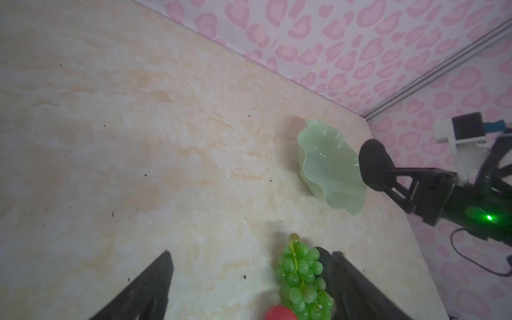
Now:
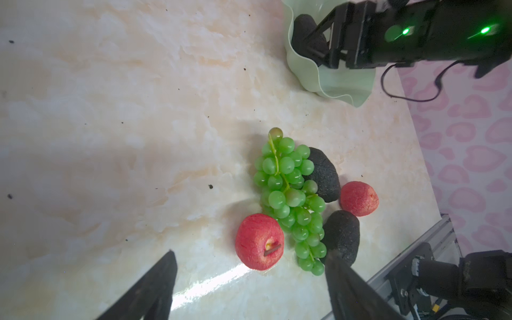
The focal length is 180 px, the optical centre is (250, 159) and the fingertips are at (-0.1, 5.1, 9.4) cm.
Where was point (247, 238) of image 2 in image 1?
out of view
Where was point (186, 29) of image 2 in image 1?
[235, 156]
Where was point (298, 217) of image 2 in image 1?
[311, 312]
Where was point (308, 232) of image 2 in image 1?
out of view
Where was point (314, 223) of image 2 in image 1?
[324, 318]
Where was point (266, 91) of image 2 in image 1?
[285, 196]
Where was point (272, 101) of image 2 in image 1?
[289, 204]
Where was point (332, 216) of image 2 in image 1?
[338, 312]
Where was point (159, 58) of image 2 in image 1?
[218, 177]
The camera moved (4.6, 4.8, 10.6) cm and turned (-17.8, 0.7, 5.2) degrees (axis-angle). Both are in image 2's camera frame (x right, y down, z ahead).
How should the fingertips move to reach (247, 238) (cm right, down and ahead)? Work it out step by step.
Same point in image 1: out of view, so can't triangulate
Depth by eye ≈ 18.2 cm
Right of the camera ≈ -0.3 cm
Down from the camera ≈ 7.5 cm
From the fingertips = (right, down, depth) - fingertips = (-0.3, 7.5, 18.2) - (-0.1, 5.1, 9.4) = (-0.2, 2.4, 8.8) cm
Would the fingertips close on that exact spot? no
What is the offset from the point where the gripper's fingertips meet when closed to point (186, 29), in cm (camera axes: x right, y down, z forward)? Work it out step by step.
Same point in image 1: (235, 156)
Lens distortion: small, but non-square pixels can throw off triangulation
Depth by eye ≈ 23.7 cm
Right of the camera ≈ -8.4 cm
Down from the camera ≈ -16.1 cm
From the fingertips = (right, down, depth) - fingertips = (-8.4, -16.1, 23.7) - (-0.1, 5.1, 9.4) = (-8.3, -21.2, 14.3) cm
Would the fingertips close on that exact spot? no
